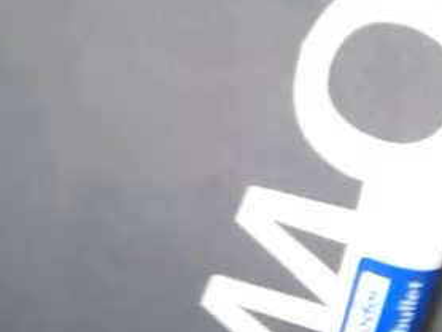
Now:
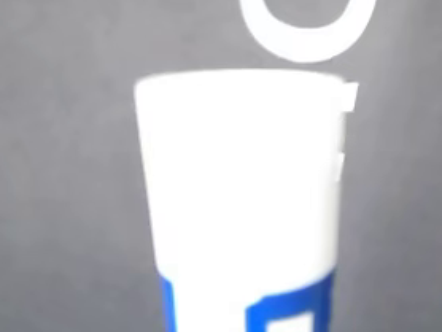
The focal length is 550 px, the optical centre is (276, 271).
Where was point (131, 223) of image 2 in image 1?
[75, 303]
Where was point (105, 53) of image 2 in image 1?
[95, 86]
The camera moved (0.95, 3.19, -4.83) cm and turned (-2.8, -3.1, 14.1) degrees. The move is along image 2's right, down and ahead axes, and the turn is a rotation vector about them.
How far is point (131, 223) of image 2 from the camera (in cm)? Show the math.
Same point in image 1: (75, 303)
Lens distortion: small
With the camera's turn undone = (75, 303) rotated by (2.8, 3.1, -14.1) degrees = (119, 319)
Disparity in y = 319 - 223 = 96 px
Pixels from centre = 319 - 271 = 48 px
Depth = (focal length * move down - pixels from centre * move ahead) / disparity = (550 * 3.19 - 48 * (-4.83)) / 96 = (1754.5 - (-231.84)) / 96 = 1986.34 / 96 = 20.7 cm
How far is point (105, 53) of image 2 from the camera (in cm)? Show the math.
Same point in image 1: (95, 86)
Lens distortion: small
With the camera's turn undone = (95, 86) rotated by (2.8, 3.1, -14.1) degrees = (82, 106)
Disparity in y = 106 - 53 = 53 px
Pixels from centre = 106 - 271 = -165 px
Depth = (focal length * move down - pixels from centre * move ahead) / disparity = (550 * 3.19 - (-165) * (-4.83)) / 53 = (1754.5 - 796.95) / 53 = 957.55 / 53 = 18.1 cm
